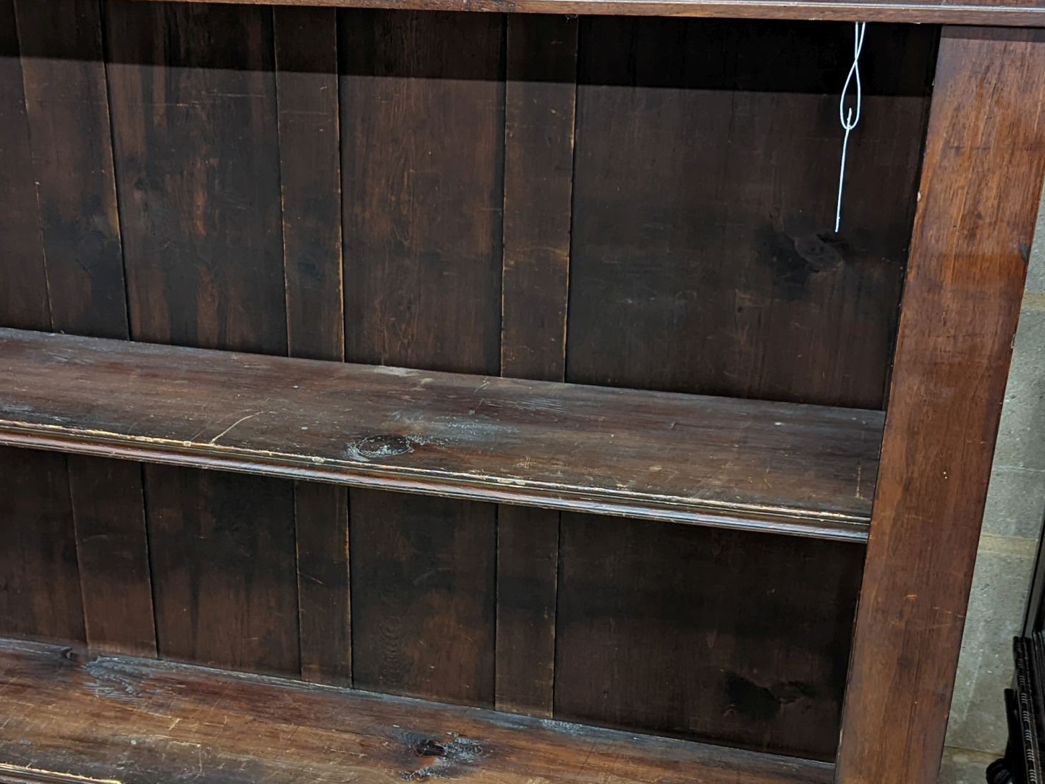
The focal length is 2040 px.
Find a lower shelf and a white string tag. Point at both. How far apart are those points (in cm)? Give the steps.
Lower shelf: pixel (305, 759), depth ≈ 177.9 cm
White string tag: pixel (849, 114), depth ≈ 155.0 cm
Offset in the image plane ≈ 67.0 cm
Depth offset = 177.9 − 155.0 = 22.9 cm
Total distance = √(offset in the image plane² + depth offset²) = √(67.0² + 22.9²) = 70.8 cm
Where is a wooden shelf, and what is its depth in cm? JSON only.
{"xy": [300, 420], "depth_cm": 162.7}
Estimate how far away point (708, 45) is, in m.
1.556
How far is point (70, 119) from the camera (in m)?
1.730
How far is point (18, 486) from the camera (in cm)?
190.8
